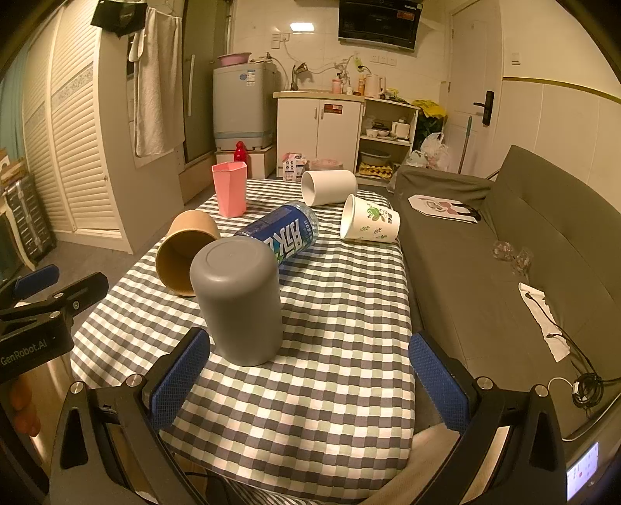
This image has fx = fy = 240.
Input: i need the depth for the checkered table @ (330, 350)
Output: 221 mm
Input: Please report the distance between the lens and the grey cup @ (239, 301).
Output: 155 mm
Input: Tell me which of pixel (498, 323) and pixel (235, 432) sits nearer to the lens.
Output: pixel (235, 432)
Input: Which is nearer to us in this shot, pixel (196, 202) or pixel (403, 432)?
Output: pixel (403, 432)
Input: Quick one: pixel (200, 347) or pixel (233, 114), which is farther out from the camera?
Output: pixel (233, 114)
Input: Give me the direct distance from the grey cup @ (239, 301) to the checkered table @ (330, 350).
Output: 112 mm
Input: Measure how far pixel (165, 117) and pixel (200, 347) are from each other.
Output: 1587 mm
